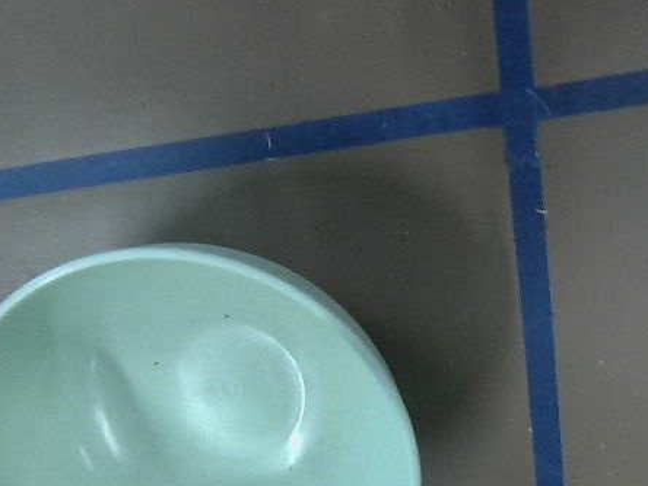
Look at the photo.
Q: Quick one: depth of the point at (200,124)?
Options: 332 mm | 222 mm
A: 222 mm
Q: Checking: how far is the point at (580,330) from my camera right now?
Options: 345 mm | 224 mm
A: 224 mm
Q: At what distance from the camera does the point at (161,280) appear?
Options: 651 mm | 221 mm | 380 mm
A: 221 mm
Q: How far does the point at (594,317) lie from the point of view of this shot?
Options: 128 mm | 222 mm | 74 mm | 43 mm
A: 222 mm
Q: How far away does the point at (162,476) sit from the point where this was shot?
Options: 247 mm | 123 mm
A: 247 mm
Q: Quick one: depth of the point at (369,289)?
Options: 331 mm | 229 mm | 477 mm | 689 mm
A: 229 mm
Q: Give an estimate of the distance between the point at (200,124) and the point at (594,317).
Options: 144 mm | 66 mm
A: 144 mm
